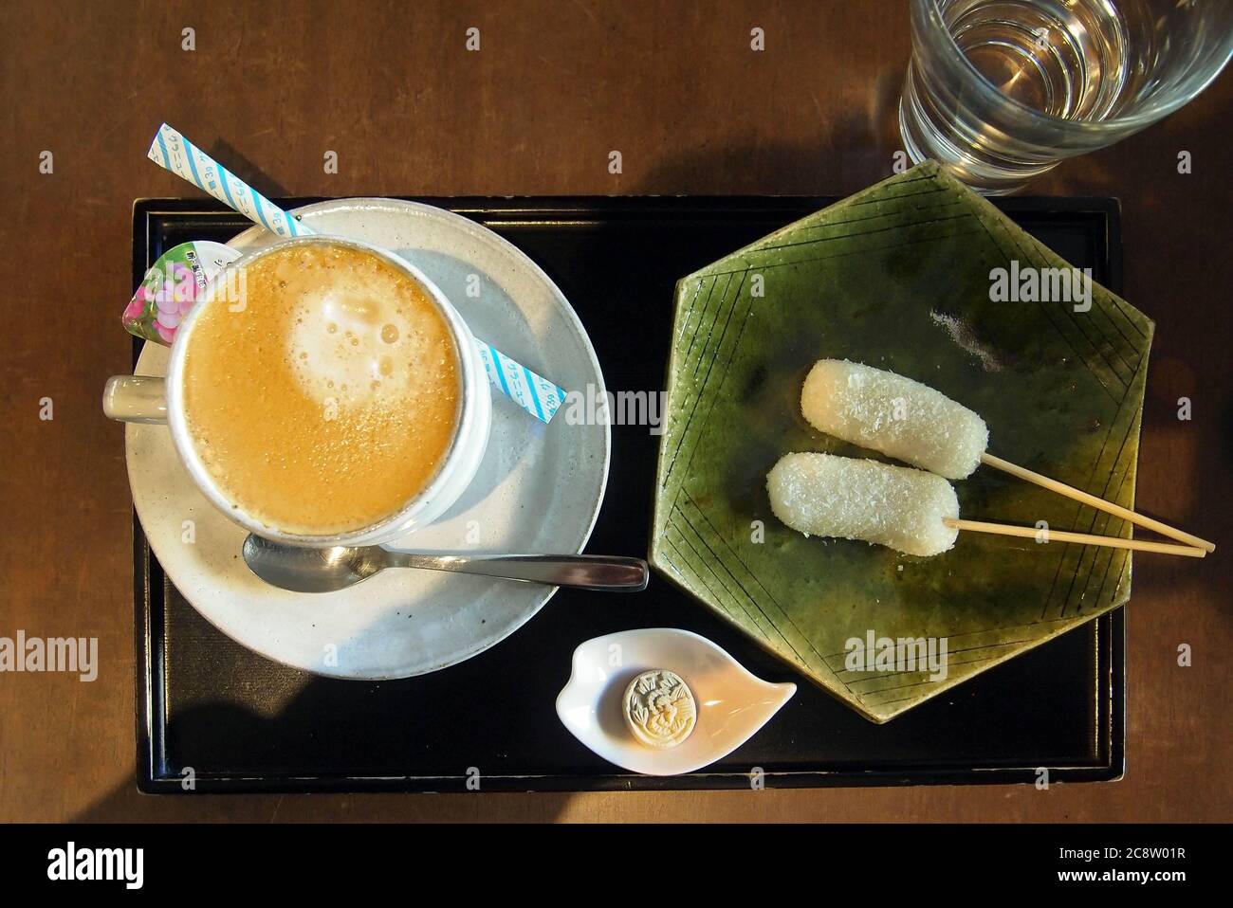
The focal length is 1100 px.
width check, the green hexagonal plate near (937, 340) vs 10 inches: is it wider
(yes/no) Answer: No
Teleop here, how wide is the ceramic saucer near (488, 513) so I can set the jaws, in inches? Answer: 5.6
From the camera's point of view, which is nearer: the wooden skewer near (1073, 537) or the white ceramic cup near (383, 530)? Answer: white ceramic cup
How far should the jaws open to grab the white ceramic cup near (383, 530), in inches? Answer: 3.3
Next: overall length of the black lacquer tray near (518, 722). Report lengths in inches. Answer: 13.1
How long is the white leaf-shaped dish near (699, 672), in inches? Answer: 2.9
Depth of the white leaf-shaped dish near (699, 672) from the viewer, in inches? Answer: 14.2
